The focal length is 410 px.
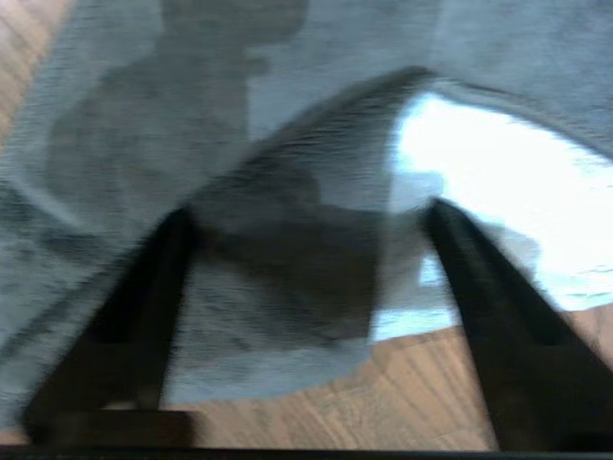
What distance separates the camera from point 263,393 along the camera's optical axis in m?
0.17

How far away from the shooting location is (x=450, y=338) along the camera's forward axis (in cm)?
18.6

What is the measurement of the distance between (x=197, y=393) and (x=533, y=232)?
14.2 centimetres

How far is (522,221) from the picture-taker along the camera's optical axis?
0.14 metres

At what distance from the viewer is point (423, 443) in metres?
0.25

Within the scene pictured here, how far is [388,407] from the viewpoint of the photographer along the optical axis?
0.709ft

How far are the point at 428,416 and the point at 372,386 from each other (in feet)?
0.17

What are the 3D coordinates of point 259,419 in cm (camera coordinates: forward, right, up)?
(20.4, -2.4, -9.5)

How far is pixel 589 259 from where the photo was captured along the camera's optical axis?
0.15 m

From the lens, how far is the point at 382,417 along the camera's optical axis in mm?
221

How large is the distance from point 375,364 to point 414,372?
23 millimetres

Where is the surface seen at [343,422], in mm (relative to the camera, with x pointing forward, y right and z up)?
(219, 19, -102)

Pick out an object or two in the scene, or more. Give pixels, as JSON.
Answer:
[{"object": "grey cloth", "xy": [127, 159]}]

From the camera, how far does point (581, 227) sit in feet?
0.48

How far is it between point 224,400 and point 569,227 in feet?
0.49
